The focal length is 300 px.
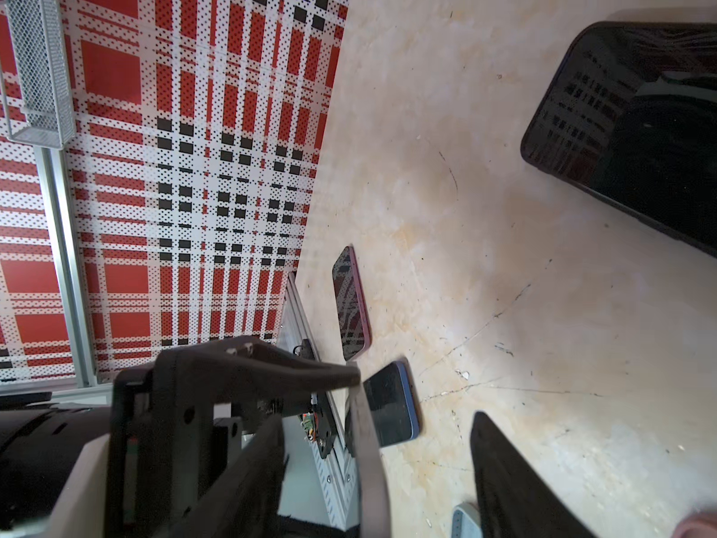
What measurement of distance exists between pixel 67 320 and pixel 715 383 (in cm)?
90.0

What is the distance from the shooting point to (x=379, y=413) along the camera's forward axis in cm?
34.5

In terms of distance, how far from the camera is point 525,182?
0.200m

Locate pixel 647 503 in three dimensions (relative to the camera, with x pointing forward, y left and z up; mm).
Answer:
(138, -138, -104)

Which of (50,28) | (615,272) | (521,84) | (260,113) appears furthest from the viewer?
(260,113)

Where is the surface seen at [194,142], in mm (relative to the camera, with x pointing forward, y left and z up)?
(576, 305, 222)

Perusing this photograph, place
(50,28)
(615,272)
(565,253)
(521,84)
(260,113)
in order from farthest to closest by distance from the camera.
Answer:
(260,113)
(50,28)
(521,84)
(565,253)
(615,272)

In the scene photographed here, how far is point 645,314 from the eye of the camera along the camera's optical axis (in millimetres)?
141

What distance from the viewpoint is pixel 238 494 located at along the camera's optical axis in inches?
2.73

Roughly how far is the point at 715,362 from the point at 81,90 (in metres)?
0.754

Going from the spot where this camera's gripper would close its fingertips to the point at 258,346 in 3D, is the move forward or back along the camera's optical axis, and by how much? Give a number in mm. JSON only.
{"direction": "forward", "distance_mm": 77}

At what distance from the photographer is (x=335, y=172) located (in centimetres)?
52.4

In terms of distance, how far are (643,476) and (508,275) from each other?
0.384 ft

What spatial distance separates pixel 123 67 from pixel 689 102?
26.65 inches

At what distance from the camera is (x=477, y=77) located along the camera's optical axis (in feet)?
0.786

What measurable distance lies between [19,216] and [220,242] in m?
0.309

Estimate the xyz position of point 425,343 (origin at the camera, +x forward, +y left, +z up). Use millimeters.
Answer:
(288, -66, -66)

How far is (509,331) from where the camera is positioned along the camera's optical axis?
0.208 m

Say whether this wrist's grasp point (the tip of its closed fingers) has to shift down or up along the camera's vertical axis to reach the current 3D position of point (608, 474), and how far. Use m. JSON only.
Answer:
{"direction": "down", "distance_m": 0.052}

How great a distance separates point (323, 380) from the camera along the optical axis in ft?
0.472

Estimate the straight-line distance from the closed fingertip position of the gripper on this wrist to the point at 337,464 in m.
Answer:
0.431

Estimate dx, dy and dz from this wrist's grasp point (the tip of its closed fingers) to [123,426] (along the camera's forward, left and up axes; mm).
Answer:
(31, 97, -10)

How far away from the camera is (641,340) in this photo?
14.2cm

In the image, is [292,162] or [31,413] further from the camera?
[292,162]

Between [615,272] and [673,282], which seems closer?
[673,282]

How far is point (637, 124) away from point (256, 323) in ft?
2.718

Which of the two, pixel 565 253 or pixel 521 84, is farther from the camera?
pixel 521 84
